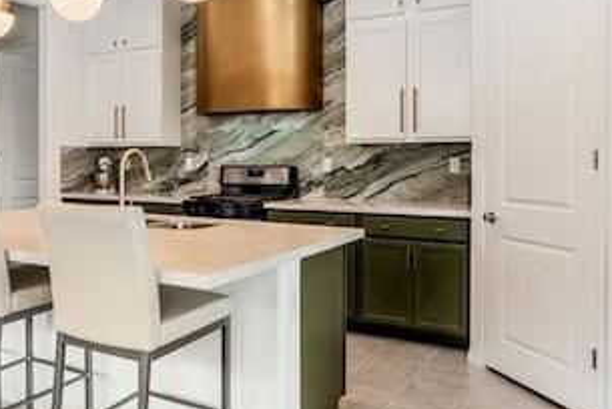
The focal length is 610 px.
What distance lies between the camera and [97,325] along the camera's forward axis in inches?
73.9

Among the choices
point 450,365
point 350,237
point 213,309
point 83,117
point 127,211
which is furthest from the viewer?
point 83,117

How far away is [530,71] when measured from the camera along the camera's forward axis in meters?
3.10

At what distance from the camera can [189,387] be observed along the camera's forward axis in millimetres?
2383

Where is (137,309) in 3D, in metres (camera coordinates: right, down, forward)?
(-0.51, 0.31, 1.79)

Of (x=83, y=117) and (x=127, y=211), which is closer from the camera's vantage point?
(x=127, y=211)

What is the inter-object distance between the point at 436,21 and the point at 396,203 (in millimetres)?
1257

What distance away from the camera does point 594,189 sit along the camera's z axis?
2.80m

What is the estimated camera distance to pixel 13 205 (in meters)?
6.15

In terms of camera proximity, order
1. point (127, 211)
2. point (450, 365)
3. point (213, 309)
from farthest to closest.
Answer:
point (450, 365), point (213, 309), point (127, 211)

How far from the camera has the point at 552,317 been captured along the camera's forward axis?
307cm

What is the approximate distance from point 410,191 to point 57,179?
10.1 ft

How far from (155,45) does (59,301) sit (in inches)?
142

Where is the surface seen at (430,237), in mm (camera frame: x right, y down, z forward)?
(739, 191, 3836)

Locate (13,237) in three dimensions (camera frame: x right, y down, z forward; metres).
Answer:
(-1.20, 0.13, 2.38)

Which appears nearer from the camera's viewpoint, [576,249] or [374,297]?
[576,249]

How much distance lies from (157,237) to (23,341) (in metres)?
0.98

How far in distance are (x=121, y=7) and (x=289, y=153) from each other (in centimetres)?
207

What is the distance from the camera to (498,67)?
10.8 ft

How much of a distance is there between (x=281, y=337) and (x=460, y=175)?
2.47 m

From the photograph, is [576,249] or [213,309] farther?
[576,249]

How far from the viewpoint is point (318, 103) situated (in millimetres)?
4593

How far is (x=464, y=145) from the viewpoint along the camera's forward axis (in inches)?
168
